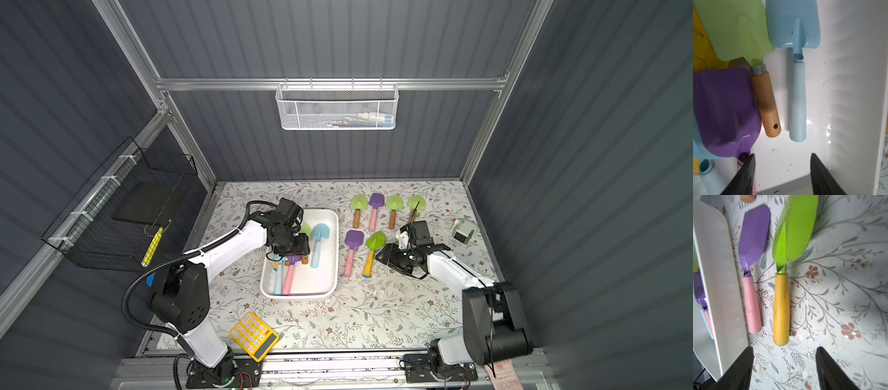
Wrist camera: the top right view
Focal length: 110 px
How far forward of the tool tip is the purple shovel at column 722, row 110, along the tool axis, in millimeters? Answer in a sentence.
Measured along the approach axis, the fingertips are short of the purple shovel at column 722, row 110 by 28 millimeters.
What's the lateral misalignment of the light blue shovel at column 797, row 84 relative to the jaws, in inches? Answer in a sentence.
The lateral offset of the light blue shovel at column 797, row 84 from the gripper fingertips is 0.7 inches right.
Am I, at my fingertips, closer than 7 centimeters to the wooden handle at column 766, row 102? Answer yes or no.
Yes.
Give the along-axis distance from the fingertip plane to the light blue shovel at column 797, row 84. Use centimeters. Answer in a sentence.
The forward offset of the light blue shovel at column 797, row 84 from the gripper's fingertips along the gripper's pointing direction is 6.2 centimeters.
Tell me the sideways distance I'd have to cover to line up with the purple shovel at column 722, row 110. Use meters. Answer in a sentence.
Taken left-right from the claw, the purple shovel at column 722, row 110 is located 0.058 meters left.
